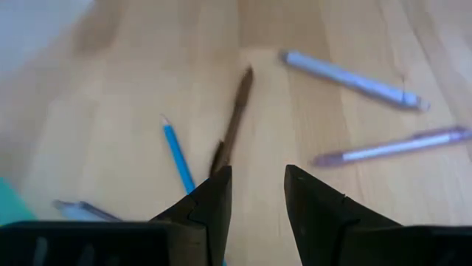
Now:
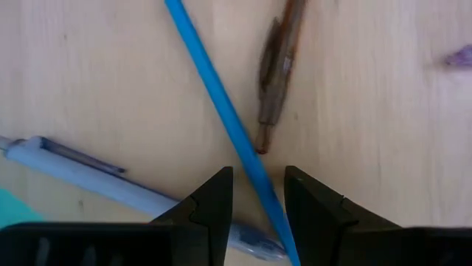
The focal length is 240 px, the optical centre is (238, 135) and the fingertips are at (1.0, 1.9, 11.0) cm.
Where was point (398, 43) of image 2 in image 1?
[288, 152]
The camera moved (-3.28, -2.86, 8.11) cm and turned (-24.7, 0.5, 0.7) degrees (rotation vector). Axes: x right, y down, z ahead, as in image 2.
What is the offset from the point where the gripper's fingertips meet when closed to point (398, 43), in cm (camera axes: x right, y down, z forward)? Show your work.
In image 1: (288, 152)
Lens distortion: small
Corrected for the turn = (288, 152) rotated by (24.7, -0.5, -0.7) degrees = (289, 44)
Shift in x = 289 - 398 = -109 px
Pixels from centre = 289 - 238 = 51 px
Depth = (focal length * move right - pixels from centre * move ahead) / shift = (240 * (-3.28) - 51 * 8.11) / (-109) = (-787.2 - 413.61) / (-109) = -1200.81 / (-109) = 11.0 cm
Right of the camera ~ 7.5 cm
Down from the camera ~ -4.3 cm
From the fingertips = (right, down, depth) - fingertips = (7.5, -4.3, 11.0) - (1.0, 1.9, 11.0) = (6.5, -6.2, 0.0) cm
If I closed now, would that point be between the fingertips? no
